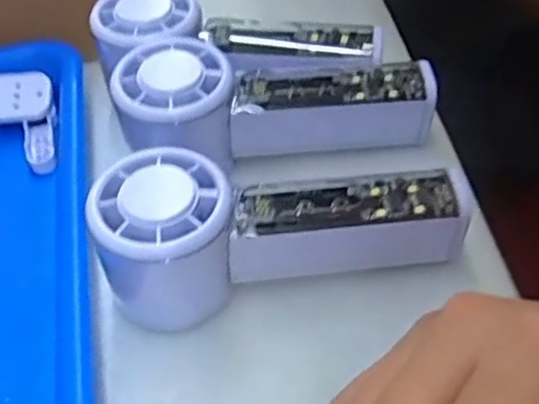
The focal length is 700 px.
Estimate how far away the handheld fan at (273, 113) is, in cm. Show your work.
Endpoints: (109, 93), (431, 126)
Physical span ~ 16.3 cm
Span in pixels = sqrt((431 - 109)**2 + (126 - 93)**2) = 324 px
Depth = focal length * physical span / span in pixels = 700 * 16.3 / 324 = 35.2 cm
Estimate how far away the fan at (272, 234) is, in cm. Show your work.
Endpoints: (90, 239), (464, 239)
Physical span ~ 16.1 cm
Span in pixels = 464 - 90 = 374 px
Depth = focal length * physical span / span in pixels = 700 * 16.1 / 374 = 30.1 cm
